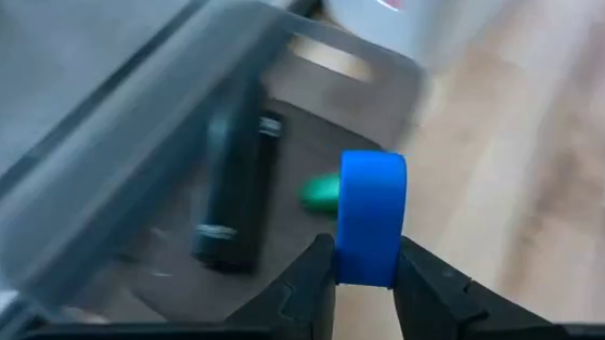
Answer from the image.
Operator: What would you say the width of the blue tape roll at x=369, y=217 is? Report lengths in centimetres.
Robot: 1.7 centimetres.
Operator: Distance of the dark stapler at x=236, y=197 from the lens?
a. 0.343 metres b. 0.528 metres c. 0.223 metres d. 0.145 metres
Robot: c
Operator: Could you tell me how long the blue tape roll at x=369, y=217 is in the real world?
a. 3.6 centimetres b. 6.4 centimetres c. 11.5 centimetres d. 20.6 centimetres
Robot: a
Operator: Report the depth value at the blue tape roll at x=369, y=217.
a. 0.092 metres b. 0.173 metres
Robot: a
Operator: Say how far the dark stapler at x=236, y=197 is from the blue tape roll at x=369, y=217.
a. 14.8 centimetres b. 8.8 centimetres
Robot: a
